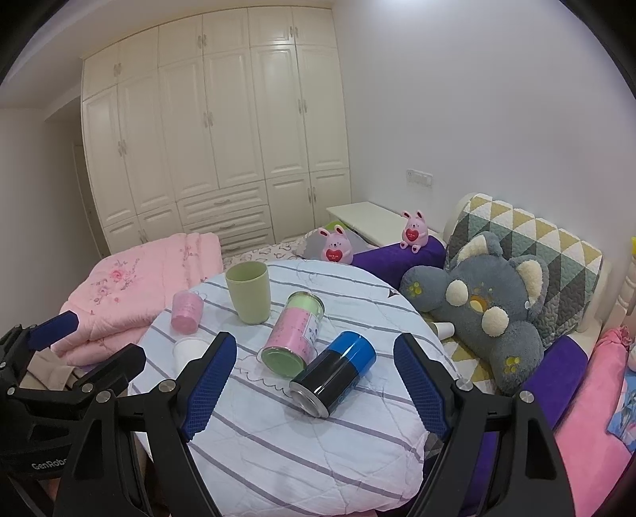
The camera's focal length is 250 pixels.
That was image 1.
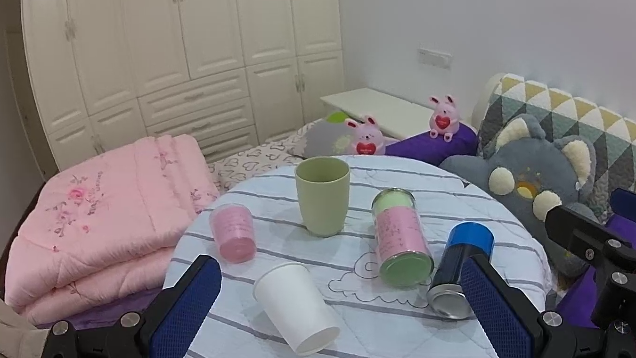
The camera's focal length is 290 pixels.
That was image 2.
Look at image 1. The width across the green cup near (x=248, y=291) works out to 73 mm.
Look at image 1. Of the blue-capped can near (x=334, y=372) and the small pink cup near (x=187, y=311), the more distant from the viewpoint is the small pink cup.
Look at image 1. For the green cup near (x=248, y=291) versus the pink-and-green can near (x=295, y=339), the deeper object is the green cup.
